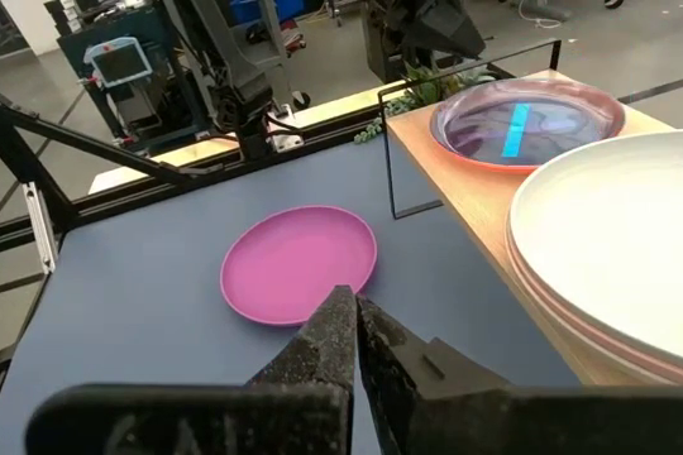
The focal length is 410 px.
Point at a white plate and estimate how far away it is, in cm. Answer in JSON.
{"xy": [611, 214], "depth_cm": 27.2}
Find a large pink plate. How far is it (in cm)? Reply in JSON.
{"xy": [304, 252], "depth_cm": 53.1}
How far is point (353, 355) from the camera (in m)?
0.069
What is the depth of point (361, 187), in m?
0.619
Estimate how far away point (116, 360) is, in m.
0.478
